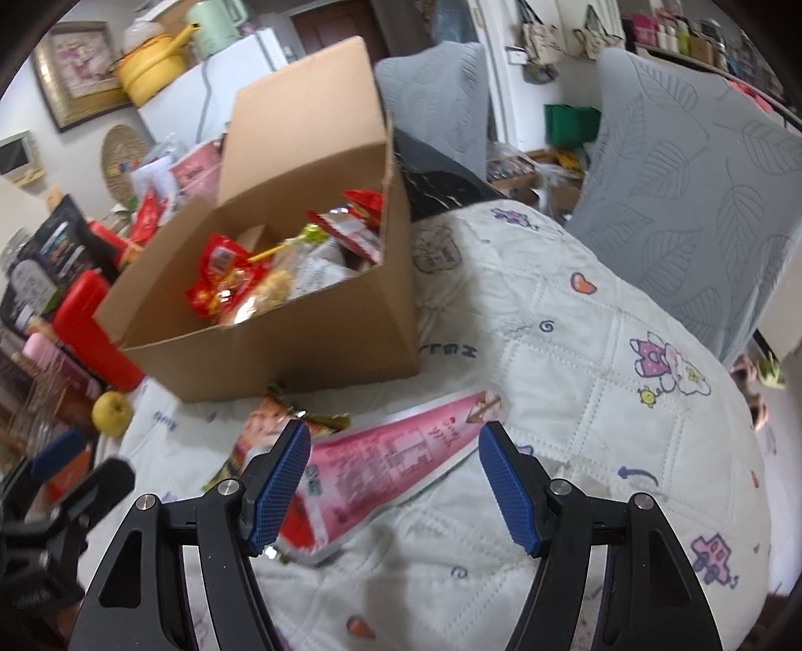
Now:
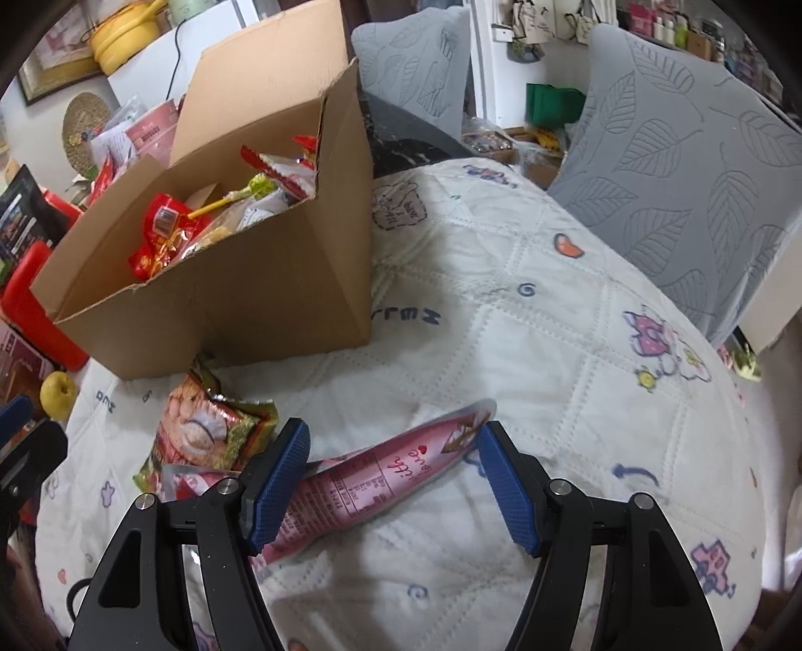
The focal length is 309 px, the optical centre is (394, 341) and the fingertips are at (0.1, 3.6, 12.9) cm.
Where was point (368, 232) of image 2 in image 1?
[411, 276]
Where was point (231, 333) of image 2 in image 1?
[301, 367]
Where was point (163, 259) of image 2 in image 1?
[222, 295]
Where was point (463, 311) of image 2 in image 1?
[495, 346]
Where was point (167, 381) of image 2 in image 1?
[232, 404]
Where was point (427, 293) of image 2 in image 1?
[465, 331]
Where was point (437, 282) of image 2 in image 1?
[473, 321]
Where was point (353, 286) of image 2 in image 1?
[408, 330]
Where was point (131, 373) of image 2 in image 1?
[195, 397]
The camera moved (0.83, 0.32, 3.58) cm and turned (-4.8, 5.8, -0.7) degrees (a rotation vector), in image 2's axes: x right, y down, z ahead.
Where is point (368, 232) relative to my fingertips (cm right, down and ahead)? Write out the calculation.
Same point in image 1: (411, 276)
Lens distortion: too large to triangulate
Depth ≈ 19.9 cm
Right of the camera ≈ -1.7 cm
Down from the camera ≈ -7.4 cm
From the fingertips = (right, down, depth) − fingertips = (-1.7, -7.4, 19.9) − (0.1, 3.6, 12.9) = (-1.8, -11.0, 7.0) cm
Would closing now pinch that exact spot? no
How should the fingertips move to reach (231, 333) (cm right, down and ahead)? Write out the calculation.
Same point in image 1: (301, 367)
Lens distortion: too large to triangulate
Depth ≈ 13.9 cm
Right of the camera ≈ -8.1 cm
Down from the camera ≈ -0.4 cm
From the fingertips = (right, down, depth) − fingertips = (-8.1, -0.4, 13.9) − (0.1, 3.6, 12.9) = (-8.2, -4.0, 1.0) cm
Would closing now pinch that exact spot? no
